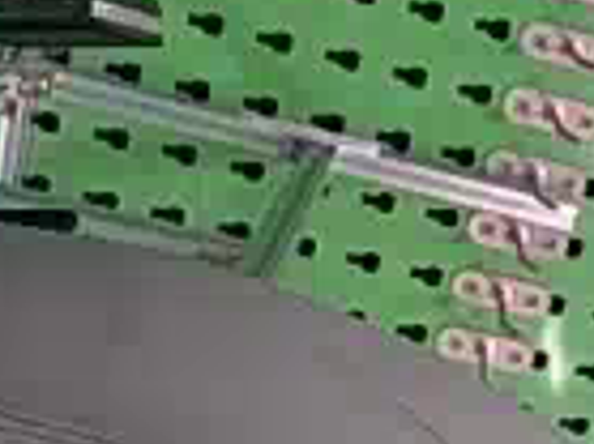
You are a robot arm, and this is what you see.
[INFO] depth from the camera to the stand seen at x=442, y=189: 0.672 m
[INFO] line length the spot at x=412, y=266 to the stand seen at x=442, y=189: 0.077 m
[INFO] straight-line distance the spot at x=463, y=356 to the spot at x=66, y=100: 0.350 m
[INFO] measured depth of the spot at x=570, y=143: 0.665 m
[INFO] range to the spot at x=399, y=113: 0.680 m
